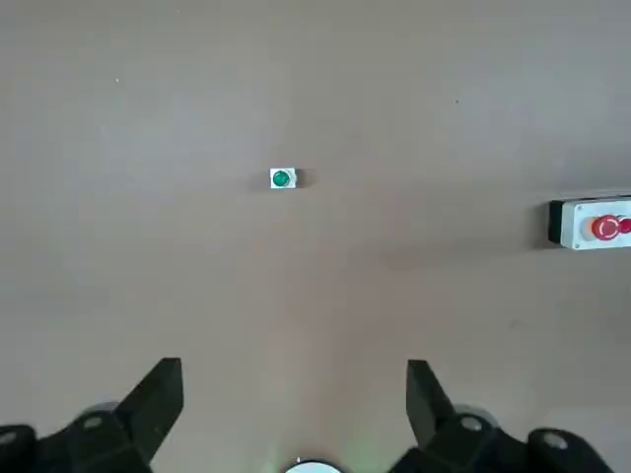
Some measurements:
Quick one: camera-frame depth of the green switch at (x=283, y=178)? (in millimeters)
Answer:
569
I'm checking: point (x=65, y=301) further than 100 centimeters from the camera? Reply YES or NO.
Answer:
NO
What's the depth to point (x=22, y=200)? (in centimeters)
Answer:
62.9
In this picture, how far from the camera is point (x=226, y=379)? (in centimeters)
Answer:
69.2
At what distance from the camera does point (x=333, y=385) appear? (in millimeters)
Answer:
693
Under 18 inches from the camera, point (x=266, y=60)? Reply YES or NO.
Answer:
NO
